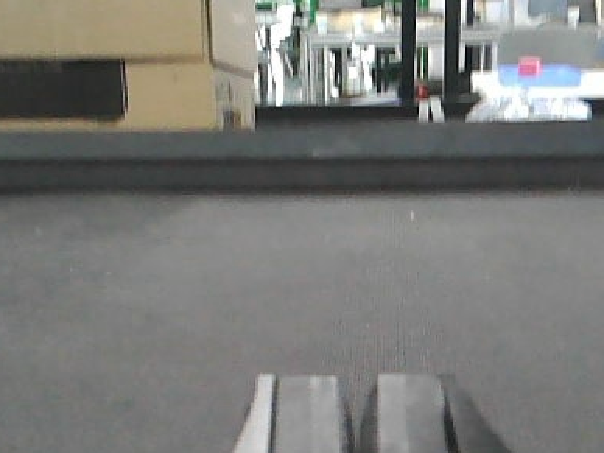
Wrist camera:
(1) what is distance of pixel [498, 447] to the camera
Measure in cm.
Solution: 10.0 centimeters
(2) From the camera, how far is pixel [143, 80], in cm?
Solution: 96.5 centimeters
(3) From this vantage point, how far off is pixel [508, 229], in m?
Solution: 0.766 meters
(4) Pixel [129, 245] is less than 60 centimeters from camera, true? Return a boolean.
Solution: false
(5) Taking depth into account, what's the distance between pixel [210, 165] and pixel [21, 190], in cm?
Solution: 25.0 centimeters
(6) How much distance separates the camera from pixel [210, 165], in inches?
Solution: 37.7 inches
